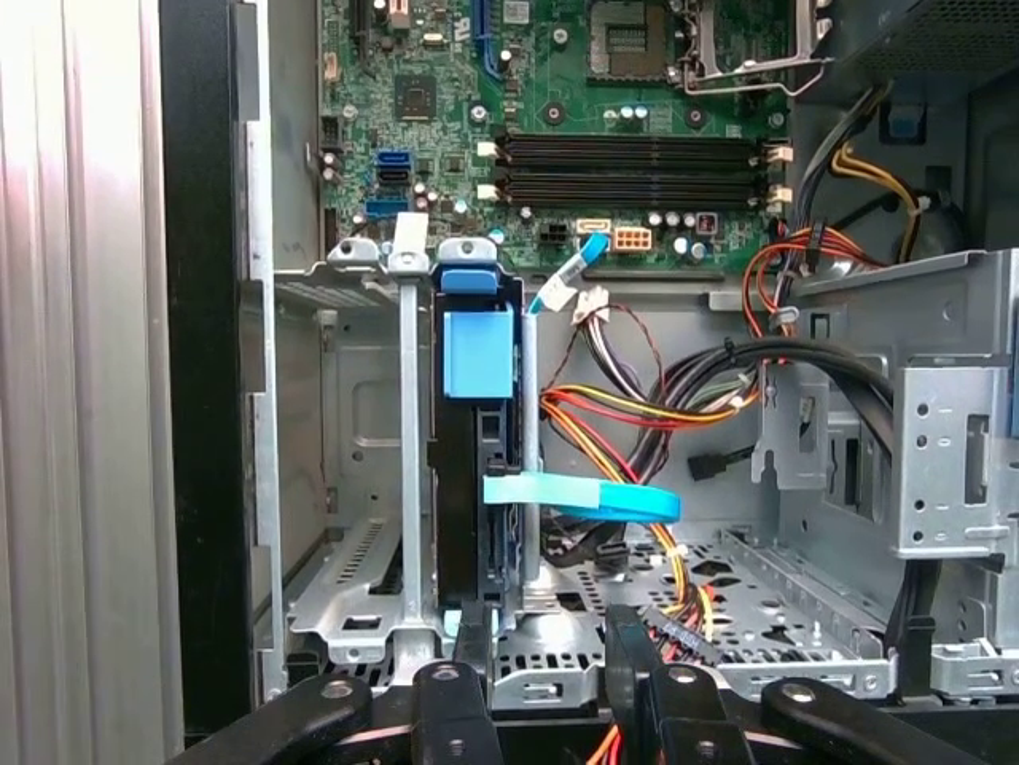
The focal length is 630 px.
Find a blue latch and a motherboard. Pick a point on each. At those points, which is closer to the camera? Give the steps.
Blue latch: pixel (585, 498), depth ≈ 18.1 cm
Motherboard: pixel (535, 123), depth ≈ 32.4 cm
Depths: 18.1 < 32.4
Closer: blue latch
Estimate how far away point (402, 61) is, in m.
0.32
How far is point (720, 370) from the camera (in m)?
0.30
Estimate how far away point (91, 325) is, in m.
0.34
